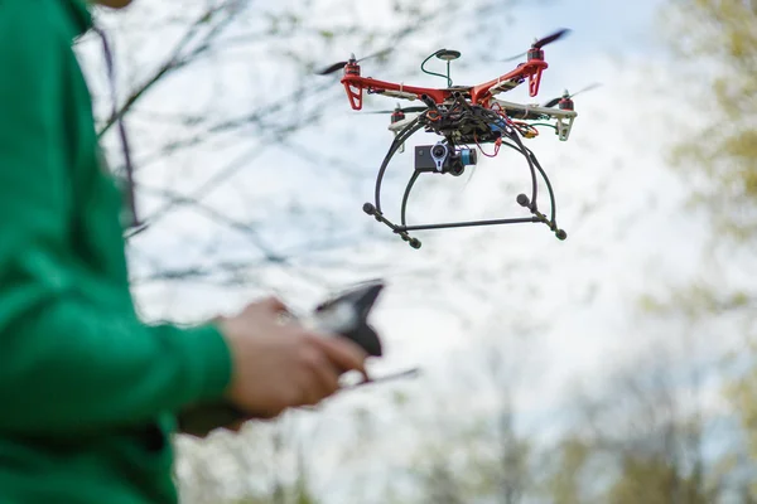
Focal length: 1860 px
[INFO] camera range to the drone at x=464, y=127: 3.138 m
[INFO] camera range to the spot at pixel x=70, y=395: 1.935 m
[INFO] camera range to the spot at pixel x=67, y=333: 1.924 m
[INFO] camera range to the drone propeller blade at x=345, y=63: 3.206 m
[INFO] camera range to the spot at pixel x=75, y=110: 2.039 m
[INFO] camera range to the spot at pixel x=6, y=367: 1.911 m
